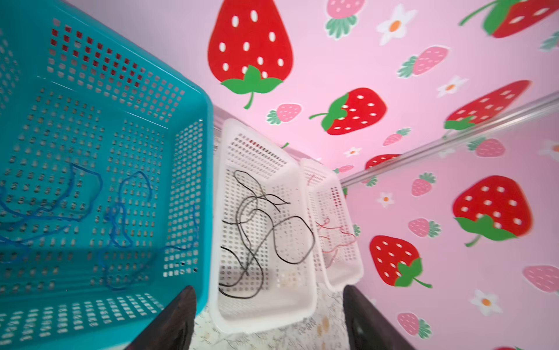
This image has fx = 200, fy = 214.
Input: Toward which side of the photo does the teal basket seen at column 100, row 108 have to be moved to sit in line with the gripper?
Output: right
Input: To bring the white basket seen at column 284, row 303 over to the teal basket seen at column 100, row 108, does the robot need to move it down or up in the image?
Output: up
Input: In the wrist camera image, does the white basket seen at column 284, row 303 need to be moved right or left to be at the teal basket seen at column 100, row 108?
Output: left
